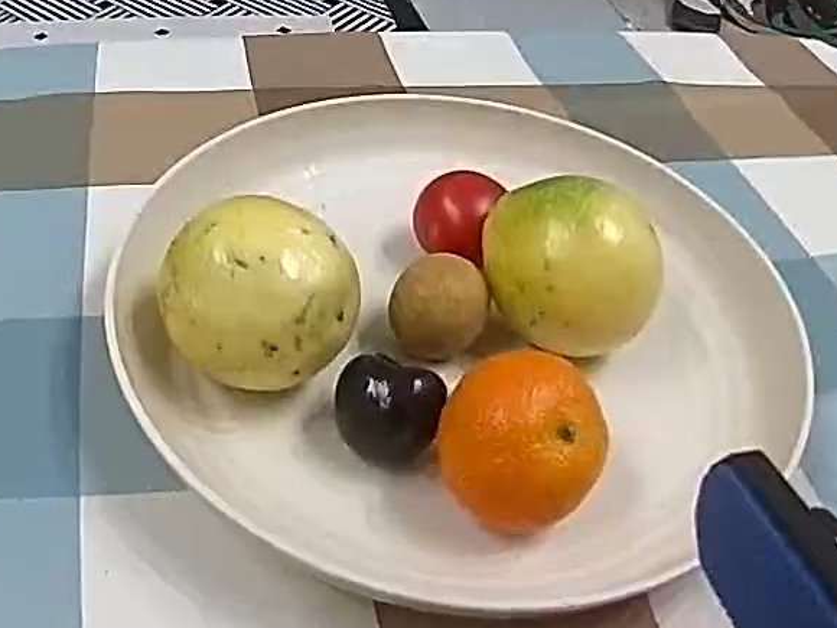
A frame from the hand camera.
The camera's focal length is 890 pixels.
Question: What's the distance between the orange at (x=524, y=439) and the cream plate at (x=723, y=283)? [cm]
Answer: 13.7

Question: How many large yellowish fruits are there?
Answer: There are two large yellowish fruits.

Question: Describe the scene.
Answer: A pale round plate holding several fruits of different colours sits on a checked cloth in blue, brown and white. A dark blue and black gripper part shows at the lower right. A black-and-white patterned surface is visible in the background.

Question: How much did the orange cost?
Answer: The photo can't tell me that.

Question: Quick one: is the orange at (x=524, y=439) under 10 cm wide?
Answer: Yes

